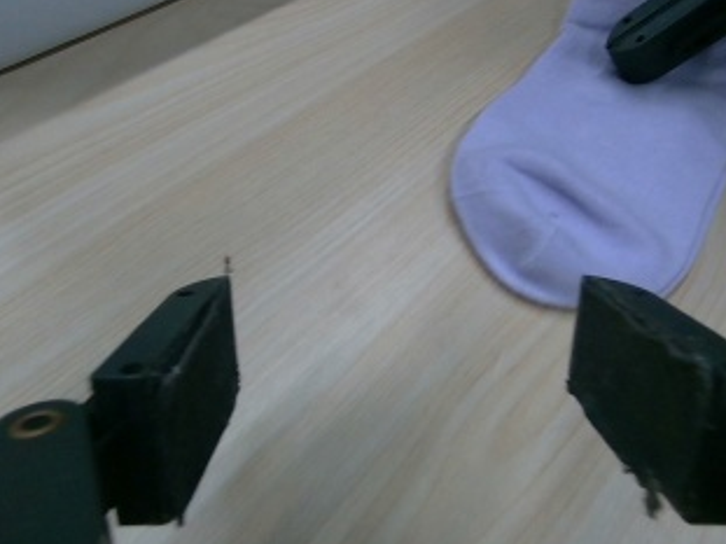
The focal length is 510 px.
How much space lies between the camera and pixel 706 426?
6.4cm

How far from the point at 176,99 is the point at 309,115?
0.048 metres

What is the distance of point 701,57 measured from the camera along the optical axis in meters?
0.210

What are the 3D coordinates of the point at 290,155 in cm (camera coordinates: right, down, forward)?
(-2.5, -4.0, 17.4)

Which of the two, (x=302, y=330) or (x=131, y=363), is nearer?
(x=131, y=363)

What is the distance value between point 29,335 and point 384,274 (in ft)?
0.318

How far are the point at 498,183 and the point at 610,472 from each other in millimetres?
92

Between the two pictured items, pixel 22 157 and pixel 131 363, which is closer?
pixel 131 363

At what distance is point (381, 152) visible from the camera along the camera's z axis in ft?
0.590

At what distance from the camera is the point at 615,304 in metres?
0.084

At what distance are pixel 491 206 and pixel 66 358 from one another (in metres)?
0.132

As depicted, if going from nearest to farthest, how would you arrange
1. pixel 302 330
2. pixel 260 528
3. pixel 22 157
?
pixel 260 528
pixel 302 330
pixel 22 157

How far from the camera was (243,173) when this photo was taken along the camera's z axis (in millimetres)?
168

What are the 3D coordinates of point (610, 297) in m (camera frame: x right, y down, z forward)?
(0.042, 0.004, 0.086)

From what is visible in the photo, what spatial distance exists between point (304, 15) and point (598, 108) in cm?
12.9

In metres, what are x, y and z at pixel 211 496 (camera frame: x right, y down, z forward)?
(-0.035, 0.051, 0.116)

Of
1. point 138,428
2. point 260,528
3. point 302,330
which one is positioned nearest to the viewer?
point 138,428

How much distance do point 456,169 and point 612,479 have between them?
0.349 ft

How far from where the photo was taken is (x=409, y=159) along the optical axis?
0.179 metres

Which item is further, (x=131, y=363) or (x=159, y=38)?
(x=159, y=38)

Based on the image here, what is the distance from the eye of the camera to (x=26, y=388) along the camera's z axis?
124 millimetres

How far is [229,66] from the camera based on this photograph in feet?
0.639

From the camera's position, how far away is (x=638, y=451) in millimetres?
78
